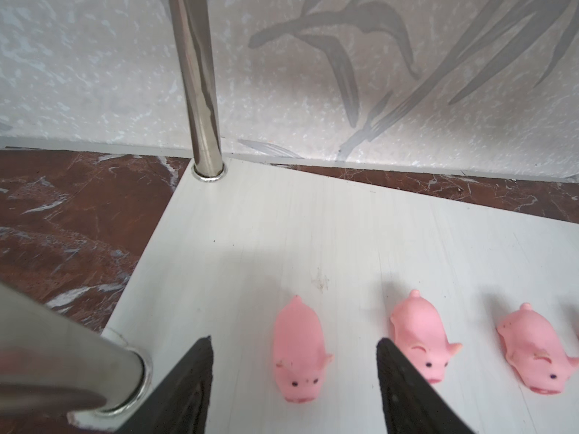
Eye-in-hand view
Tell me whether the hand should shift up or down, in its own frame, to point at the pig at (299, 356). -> down
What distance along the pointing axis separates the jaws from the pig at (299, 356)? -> 25 millimetres
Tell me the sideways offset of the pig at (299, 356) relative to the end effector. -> 2 millimetres to the right
